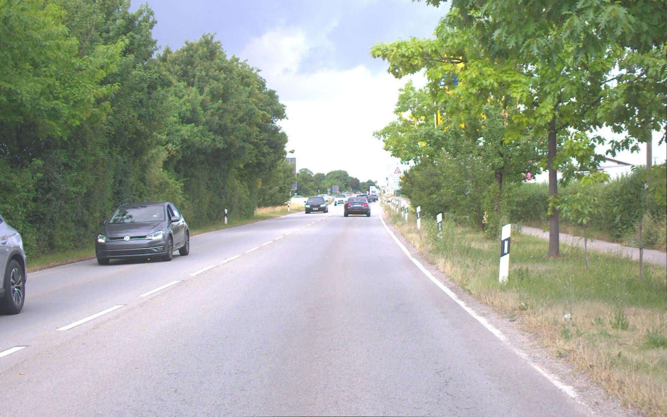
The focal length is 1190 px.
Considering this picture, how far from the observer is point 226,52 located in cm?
6062

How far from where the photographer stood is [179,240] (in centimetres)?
2894

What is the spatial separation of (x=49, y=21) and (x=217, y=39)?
3352 centimetres

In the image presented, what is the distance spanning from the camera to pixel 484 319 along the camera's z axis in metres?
13.9

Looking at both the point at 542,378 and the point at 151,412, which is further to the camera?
the point at 542,378

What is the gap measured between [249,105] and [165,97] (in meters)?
20.6

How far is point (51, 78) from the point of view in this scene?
94.1ft

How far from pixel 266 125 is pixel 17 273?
5321 cm

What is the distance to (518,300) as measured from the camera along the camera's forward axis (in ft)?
49.5

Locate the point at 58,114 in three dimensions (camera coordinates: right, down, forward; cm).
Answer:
(-669, -219, 2921)

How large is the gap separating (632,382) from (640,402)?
2.48 ft

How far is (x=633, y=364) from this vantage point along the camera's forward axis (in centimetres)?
953

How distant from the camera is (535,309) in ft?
46.1

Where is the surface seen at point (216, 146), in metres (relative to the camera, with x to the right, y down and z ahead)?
(-5.36, -2.69, 55.82)

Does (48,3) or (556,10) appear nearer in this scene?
(556,10)

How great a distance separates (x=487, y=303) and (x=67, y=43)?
18768 millimetres

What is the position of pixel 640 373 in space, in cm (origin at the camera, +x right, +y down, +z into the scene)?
(237, 129, 913)

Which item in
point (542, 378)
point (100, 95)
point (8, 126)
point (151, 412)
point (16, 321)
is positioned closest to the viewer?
point (151, 412)

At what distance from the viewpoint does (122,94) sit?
34093mm

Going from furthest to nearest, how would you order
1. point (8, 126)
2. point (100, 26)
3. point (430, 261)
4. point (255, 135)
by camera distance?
point (255, 135) > point (100, 26) > point (8, 126) > point (430, 261)

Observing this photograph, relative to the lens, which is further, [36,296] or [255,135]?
[255,135]

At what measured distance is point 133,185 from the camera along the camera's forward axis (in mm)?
41137

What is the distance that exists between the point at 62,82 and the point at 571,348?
815 inches
